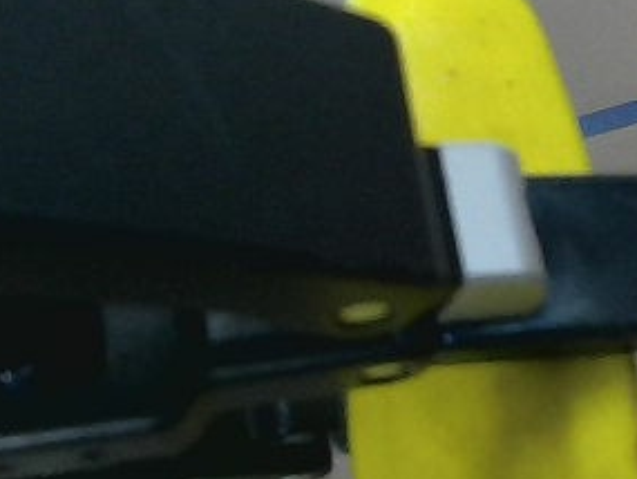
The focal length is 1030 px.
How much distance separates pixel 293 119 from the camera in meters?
0.089

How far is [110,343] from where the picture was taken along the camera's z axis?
0.346ft

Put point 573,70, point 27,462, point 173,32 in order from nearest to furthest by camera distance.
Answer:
point 173,32, point 27,462, point 573,70

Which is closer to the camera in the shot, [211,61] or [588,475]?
[211,61]

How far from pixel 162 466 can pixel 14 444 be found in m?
0.038

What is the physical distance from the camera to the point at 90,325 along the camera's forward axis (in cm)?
10.6

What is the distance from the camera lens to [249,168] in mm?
85

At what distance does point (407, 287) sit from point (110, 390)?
32 mm

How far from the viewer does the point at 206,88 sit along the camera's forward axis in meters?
0.085

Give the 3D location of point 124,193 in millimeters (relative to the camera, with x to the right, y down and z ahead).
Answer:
(-14, -3, 79)

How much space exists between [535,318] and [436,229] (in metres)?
0.020

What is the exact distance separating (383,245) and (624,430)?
0.150ft

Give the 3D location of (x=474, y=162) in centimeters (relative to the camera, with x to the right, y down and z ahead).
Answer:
(1.6, -0.8, 10.5)

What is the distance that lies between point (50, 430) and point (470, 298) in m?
0.044

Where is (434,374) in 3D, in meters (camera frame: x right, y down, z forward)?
(0.014, 0.016, 0.124)

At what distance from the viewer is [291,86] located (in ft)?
0.295

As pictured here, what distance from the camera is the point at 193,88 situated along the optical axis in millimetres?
84

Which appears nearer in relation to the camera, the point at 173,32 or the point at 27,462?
the point at 173,32

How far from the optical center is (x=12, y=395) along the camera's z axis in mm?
104

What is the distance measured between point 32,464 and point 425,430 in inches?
1.77

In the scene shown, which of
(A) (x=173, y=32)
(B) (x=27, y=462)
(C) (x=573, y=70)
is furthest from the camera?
(C) (x=573, y=70)

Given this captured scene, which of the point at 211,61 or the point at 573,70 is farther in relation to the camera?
the point at 573,70

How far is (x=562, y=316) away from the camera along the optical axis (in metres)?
0.111
